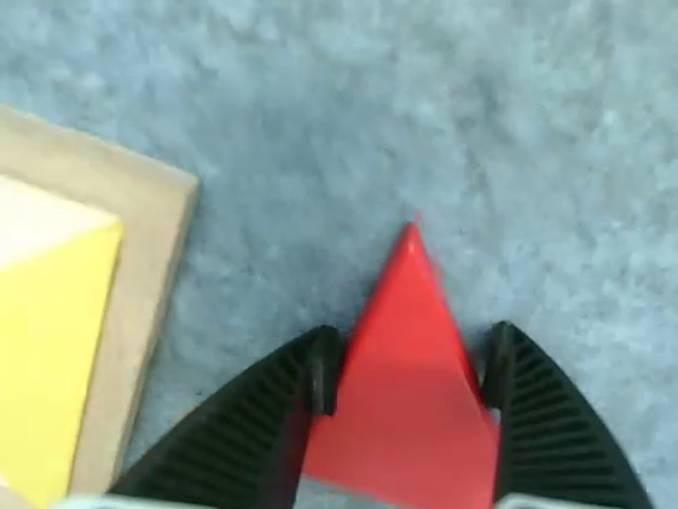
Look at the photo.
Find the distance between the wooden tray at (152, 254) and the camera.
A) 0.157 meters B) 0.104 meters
B

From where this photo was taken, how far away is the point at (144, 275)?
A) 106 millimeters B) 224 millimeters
A

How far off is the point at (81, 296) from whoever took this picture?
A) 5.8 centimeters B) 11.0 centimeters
B

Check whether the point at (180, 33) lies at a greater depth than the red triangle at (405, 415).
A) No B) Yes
A

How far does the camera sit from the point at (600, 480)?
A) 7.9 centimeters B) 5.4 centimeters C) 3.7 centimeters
A

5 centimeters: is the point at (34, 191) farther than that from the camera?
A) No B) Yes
B

